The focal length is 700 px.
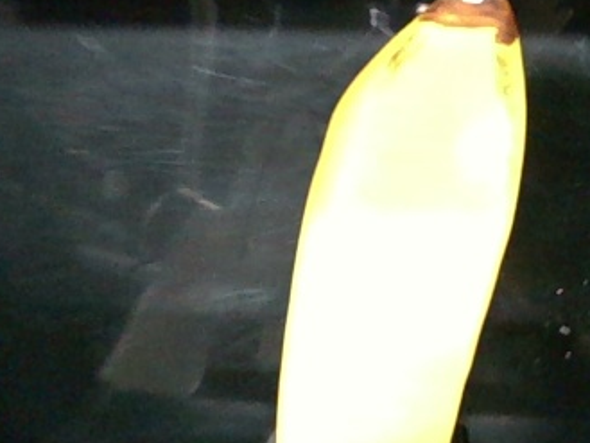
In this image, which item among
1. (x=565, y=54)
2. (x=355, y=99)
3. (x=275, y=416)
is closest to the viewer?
(x=355, y=99)

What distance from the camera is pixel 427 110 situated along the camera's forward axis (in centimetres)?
10.1

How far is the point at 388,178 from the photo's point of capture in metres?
0.10

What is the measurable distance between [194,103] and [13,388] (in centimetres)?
14.2

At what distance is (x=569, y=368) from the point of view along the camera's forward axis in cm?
24.0

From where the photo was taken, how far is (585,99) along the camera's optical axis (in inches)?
8.09

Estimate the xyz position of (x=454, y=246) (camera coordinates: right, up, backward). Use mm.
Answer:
(25, -4, -105)

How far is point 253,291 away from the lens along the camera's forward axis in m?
0.26

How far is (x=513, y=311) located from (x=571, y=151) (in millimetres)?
61

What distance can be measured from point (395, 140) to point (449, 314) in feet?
0.10

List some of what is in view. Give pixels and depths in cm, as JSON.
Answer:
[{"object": "banana", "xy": [404, 302], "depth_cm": 11.0}]

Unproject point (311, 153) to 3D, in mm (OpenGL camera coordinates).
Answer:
(6, 23, -232)

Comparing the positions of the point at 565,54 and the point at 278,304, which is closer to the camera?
the point at 565,54

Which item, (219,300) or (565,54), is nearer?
(565,54)

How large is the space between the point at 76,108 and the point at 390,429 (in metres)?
0.17

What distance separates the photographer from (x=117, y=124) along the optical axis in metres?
0.24

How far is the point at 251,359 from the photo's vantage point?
0.876 feet

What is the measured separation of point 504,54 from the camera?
0.323 ft
